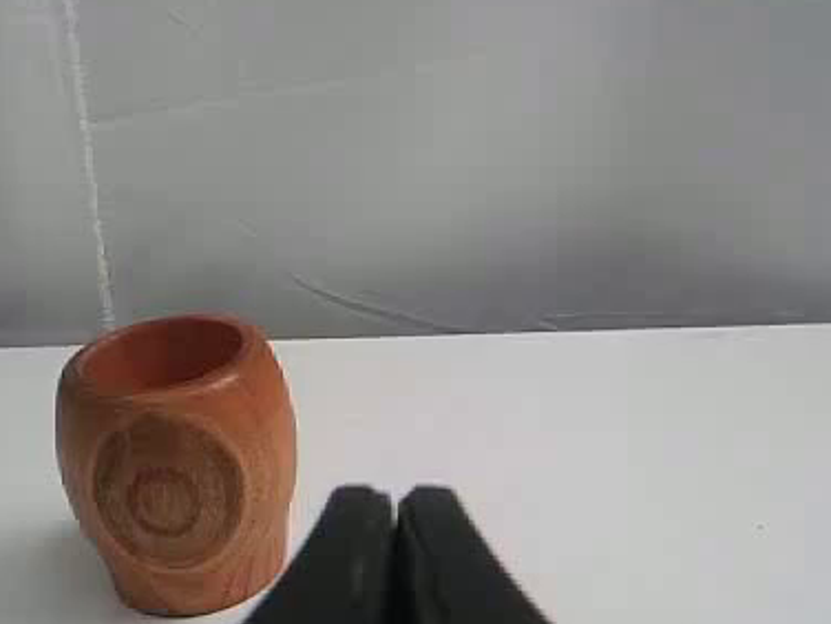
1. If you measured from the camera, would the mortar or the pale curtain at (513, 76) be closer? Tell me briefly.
Going with the mortar.
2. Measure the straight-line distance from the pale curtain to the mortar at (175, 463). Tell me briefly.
About 44.0 centimeters, straight-line.
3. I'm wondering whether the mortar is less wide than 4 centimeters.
No
